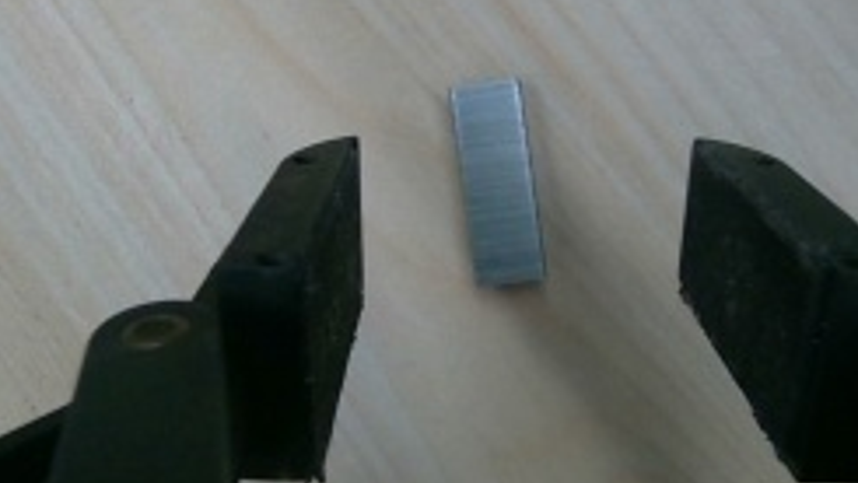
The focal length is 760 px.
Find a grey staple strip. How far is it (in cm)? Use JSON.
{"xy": [506, 253], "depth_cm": 13.5}
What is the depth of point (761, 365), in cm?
8.1
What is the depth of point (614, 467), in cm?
14.1
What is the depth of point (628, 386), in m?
0.141
